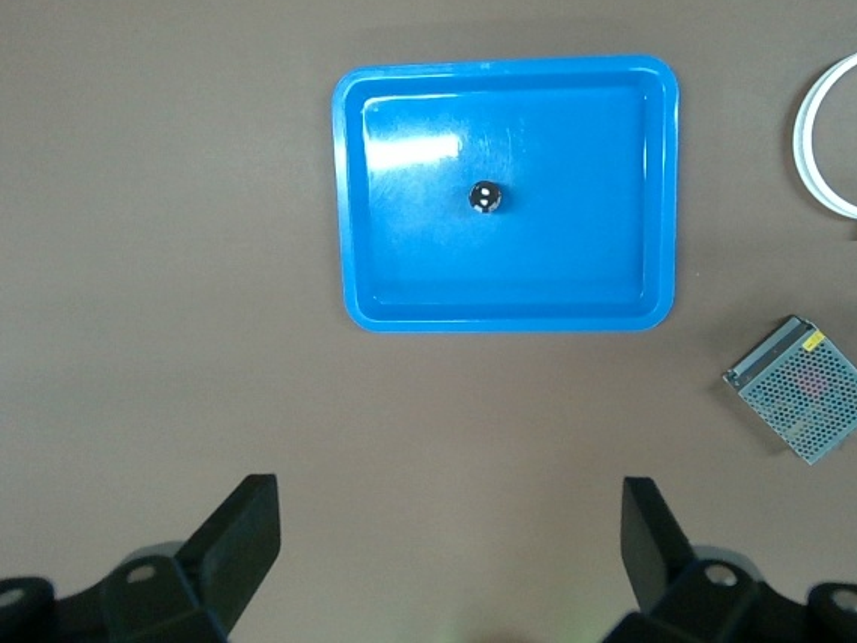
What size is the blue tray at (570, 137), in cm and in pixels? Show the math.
True size ≈ 33.4 cm
Edge pixels: (338, 193), (675, 193)
Apparent size = 675 - 338 = 337 px
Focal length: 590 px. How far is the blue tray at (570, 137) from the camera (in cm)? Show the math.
Depth = focal length · true size / apparent size = 590 · 33.4 / 337 = 58.5 cm
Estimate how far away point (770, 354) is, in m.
0.588
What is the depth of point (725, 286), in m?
0.604
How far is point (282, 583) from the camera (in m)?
0.702
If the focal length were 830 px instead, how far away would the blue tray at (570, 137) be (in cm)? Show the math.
Depth = focal length · true size / apparent size = 830 · 33.4 / 337 = 82.3 cm
